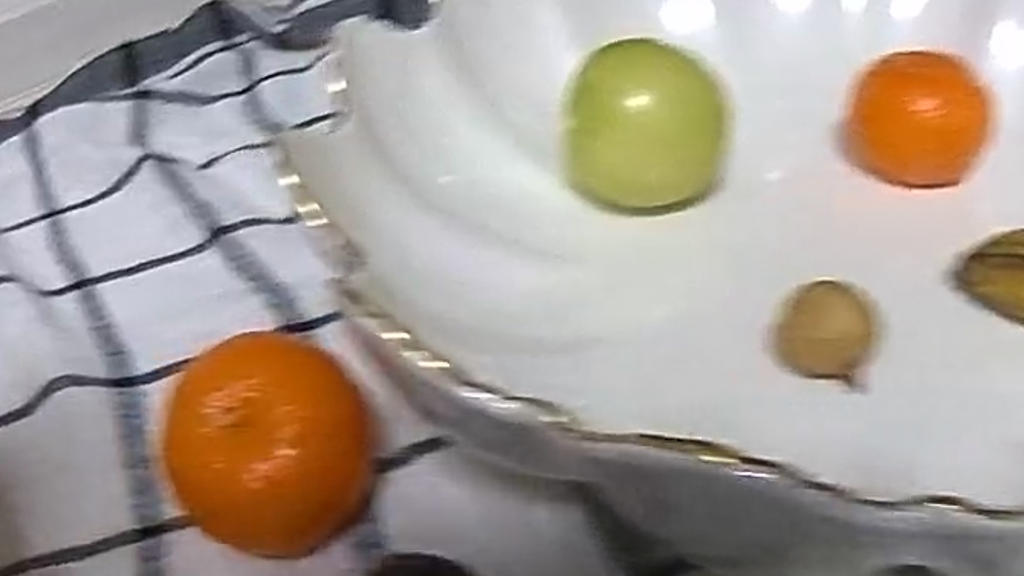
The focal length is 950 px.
Input: Lit by the same flash from equal distance, which of the small brown fruit at (826, 333) or the green apple would block less of the light?
Output: the small brown fruit
Input: Loading items starting from the right side of the image, is the small brown fruit at (826, 333) loaded before or after the green apple?
Output: before
Input: Picture this frame reflected across its horizontal center line. On which side of the small brown fruit at (826, 333), left or right, does the green apple land?
Output: left
Input: Which one is the better candidate to cover up the other by being placed over it, the green apple or the small brown fruit at (826, 333)?
Output: the green apple
Input: To crop the small brown fruit at (826, 333) out of the photo while keeping the green apple, which edge should you trim from: top or bottom?
Output: bottom
Input: If each object's y is its pixel distance from the top edge of the image, which is farther from zero, the small brown fruit at (826, 333) or the green apple?
Output: the small brown fruit
